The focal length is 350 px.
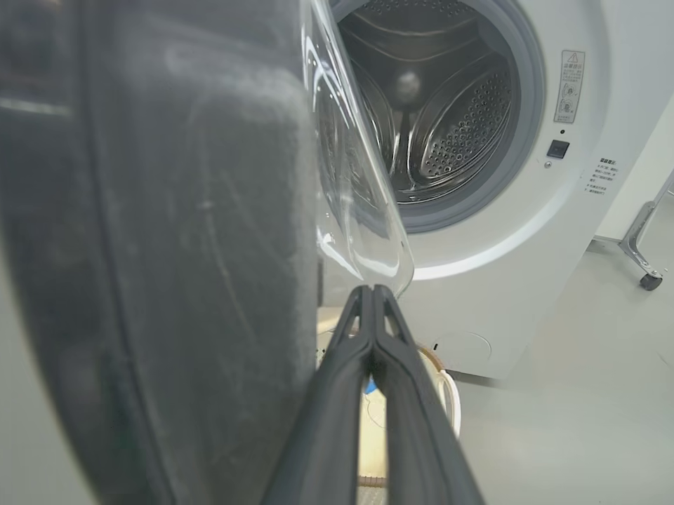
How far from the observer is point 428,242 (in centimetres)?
52.0

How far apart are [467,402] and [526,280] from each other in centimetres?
26.5

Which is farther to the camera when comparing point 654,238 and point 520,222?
point 654,238

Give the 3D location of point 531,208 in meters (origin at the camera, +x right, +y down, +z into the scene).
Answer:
(0.267, -0.060, 0.453)

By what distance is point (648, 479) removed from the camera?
51.8 centimetres

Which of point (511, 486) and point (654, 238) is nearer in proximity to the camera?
point (511, 486)

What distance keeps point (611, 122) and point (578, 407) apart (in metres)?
0.55

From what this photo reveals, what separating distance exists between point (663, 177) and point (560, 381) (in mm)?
790

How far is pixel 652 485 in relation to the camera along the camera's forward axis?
0.51 metres

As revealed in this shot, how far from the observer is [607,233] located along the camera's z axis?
1.07 meters

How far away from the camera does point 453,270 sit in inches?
20.53

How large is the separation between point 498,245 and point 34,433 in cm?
73.4

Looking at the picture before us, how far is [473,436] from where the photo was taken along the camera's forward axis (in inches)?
22.40

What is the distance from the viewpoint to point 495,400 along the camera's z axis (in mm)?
631

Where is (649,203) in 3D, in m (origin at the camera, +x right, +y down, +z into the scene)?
(1.000, -0.158, 1.000)

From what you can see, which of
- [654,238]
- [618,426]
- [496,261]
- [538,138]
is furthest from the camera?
[654,238]

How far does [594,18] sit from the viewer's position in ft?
1.05
